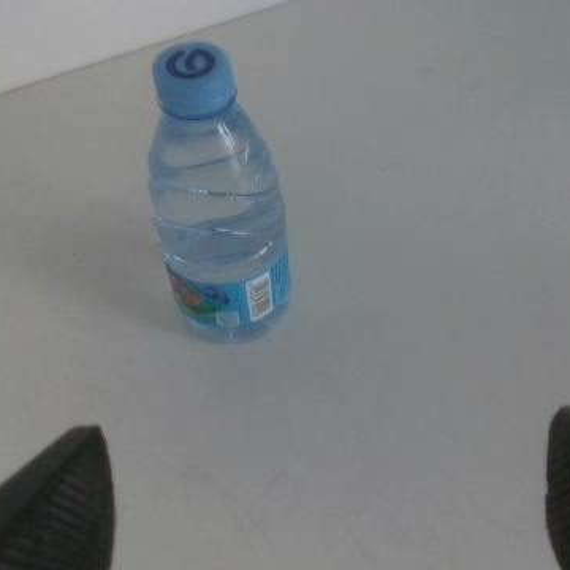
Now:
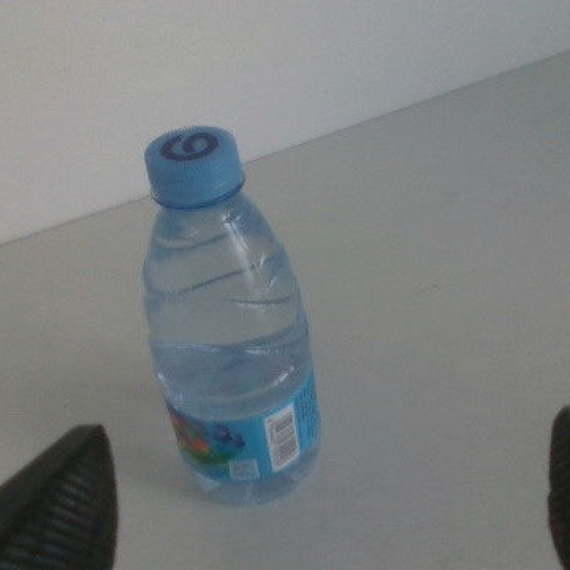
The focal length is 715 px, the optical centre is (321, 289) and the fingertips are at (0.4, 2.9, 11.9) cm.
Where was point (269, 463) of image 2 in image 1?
[248, 315]
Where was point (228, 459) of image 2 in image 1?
[215, 311]
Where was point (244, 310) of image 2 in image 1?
[233, 201]
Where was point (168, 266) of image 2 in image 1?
[171, 165]
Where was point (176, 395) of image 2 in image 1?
[174, 261]
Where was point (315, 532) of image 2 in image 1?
[284, 368]
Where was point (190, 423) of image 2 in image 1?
[185, 283]
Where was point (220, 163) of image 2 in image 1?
[217, 82]
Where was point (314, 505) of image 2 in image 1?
[284, 347]
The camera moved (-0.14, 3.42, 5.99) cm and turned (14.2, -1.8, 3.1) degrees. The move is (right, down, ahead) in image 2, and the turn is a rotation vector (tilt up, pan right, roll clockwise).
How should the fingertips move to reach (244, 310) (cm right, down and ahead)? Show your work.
Match in image 1: (233, 201)
Lens distortion: small
Without the rotation = (233, 201) rotated by (-14.2, 1.8, -3.1) degrees = (256, 383)
Parallax in y = 383 − 310 = 73 px
Pixels from centre = 383 − 289 = 94 px
Depth = (focal length × move down − pixels from centre × move ahead) / parallax = (715 × 3.42 − 94 × 5.99) / 73 = (2445.3 − 563.06) / 73 = 1882.24 / 73 = 25.8 cm
Right of the camera = (x − centre x) × depth / focal length = (244 − 321) × 25.8 / 715 = -2.8 cm
Down from the camera = (y − centre y) × depth / focal length = (310 − 289) × 25.8 / 715 = 0.8 cm
From the fingertips = (right, down, depth) − fingertips = (-2.8, 0.8, 25.8) − (0.4, 2.9, 11.9) = (-3.2, -2.1, 13.9) cm
Between the fingers? no
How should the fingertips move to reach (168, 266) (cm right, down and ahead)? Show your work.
Match in image 1: (171, 165)
Lens distortion: small
Without the rotation = (171, 165) rotated by (-14.2, 1.8, -3.1) degrees = (194, 351)
Parallax in y = 351 − 266 = 85 px
Pixels from centre = 351 − 289 = 62 px
Depth = (focal length × move down − pixels from centre × move ahead) / parallax = (715 × 3.42 − 62 × 5.99) / 85 = (2445.3 − 371.38) / 85 = 2073.92 / 85 = 24.4 cm
Right of the camera = (x − centre x) × depth / focal length = (168 − 321) × 24.4 / 715 = -5.2 cm
Down from the camera = (y − centre y) × depth / focal length = (266 − 289) × 24.4 / 715 = -0.8 cm
From the fingertips = (right, down, depth) − fingertips = (-5.2, -0.8, 24.4) − (0.4, 2.9, 11.9) = (-5.6, -3.7, 12.5) cm
Between the fingers? no
